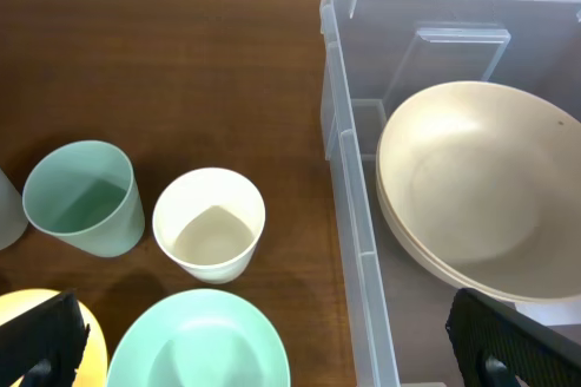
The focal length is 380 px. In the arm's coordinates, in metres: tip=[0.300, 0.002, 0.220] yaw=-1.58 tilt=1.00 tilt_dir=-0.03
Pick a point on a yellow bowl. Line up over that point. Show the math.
Yellow bowl: at (4, 308)
Where the gripper would land: (258, 374)
Offset right in the picture ≈ -0.183 m
Offset up in the picture ≈ 0.038 m
Picture right, in the arm's axes = (cos(yaw), sin(yaw)) = (cos(-1.58), sin(-1.58)) = (-0.009, -1.000)
Picture up, in the arm's axes = (-sin(yaw), cos(yaw)) = (1.000, -0.009)
Move = offset right * picture right + offset up * picture up = -0.183 * (-0.009, -1.000) + 0.038 * (1.000, -0.009) = (0.040, 0.183) m
Target = tip + move = (0.300, 0.002) + (0.040, 0.183) = (0.340, 0.185) m
Length of the move = sqrt(0.040^2 + 0.183^2) = 0.187 m
Already lined up (within 0.02 m)? 0.187 >= 0.02, so no
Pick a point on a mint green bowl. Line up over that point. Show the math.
Mint green bowl: at (203, 341)
Where the gripper would land: (258, 374)
Offset right in the picture ≈ -0.044 m
Offset up in the picture ≈ 0.024 m
Picture right, in the arm's axes = (cos(yaw), sin(yaw)) = (cos(-1.58), sin(-1.58)) = (-0.009, -1.000)
Picture up, in the arm's axes = (-sin(yaw), cos(yaw)) = (1.000, -0.009)
Move = offset right * picture right + offset up * picture up = -0.044 * (-0.009, -1.000) + 0.024 * (1.000, -0.009) = (0.024, 0.044) m
Target = tip + move = (0.300, 0.002) + (0.024, 0.044) = (0.324, 0.046) m
Length of the move = sqrt(0.024^2 + 0.044^2) = 0.050 m
Already lined up (within 0.02 m)? 0.050 >= 0.02, so no
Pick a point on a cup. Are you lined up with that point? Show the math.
Cup: at (83, 204)
Where the gripper would land: (258, 374)
Offset right in the picture ≈ -0.158 m
Offset up in the picture ≈ 0.132 m
Picture right, in the arm's axes = (cos(yaw), sin(yaw)) = (cos(-1.58), sin(-1.58)) = (-0.009, -1.000)
Picture up, in the arm's axes = (-sin(yaw), cos(yaw)) = (1.000, -0.009)
Move = offset right * picture right + offset up * picture up = -0.158 * (-0.009, -1.000) + 0.132 * (1.000, -0.009) = (0.133, 0.157) m
Target = tip + move = (0.300, 0.002) + (0.133, 0.157) = (0.433, 0.159) m
Length of the move = sqrt(0.133^2 + 0.157^2) = 0.206 m
Lined up (within 0.02 m)? 0.206 >= 0.02, so no
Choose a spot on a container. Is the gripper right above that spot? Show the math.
Container: at (554, 44)
Where the gripper would land: (258, 374)
Offset right in the picture ≈ 0.276 m
Offset up in the picture ≈ 0.277 m
Picture right, in the arm's axes = (cos(yaw), sin(yaw)) = (cos(-1.58), sin(-1.58)) = (-0.009, -1.000)
Picture up, in the arm's axes = (-sin(yaw), cos(yaw)) = (1.000, -0.009)
Move = offset right * picture right + offset up * picture up = 0.276 * (-0.009, -1.000) + 0.277 * (1.000, -0.009) = (0.275, -0.278) m
Target = tip + move = (0.300, 0.002) + (0.275, -0.278) = (0.575, -0.276) m
Length of the move = sqrt(0.275^2 + (-0.278)^2) = 0.391 m
Lined up (within 0.02 m)? 0.391 >= 0.02, so no
